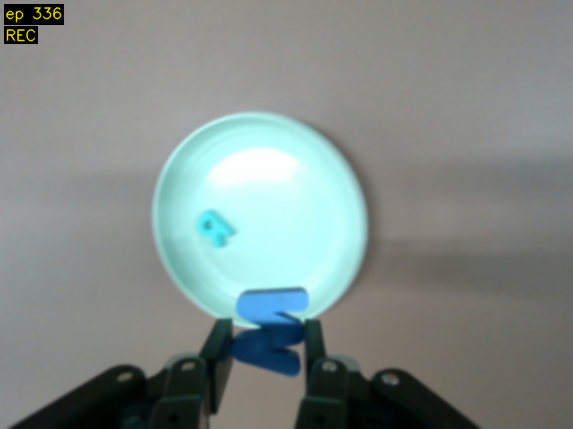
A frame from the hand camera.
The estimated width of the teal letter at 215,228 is 1.0 inches.
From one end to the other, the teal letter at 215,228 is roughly 1.4 inches.
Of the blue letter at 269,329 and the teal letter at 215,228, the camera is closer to the blue letter.
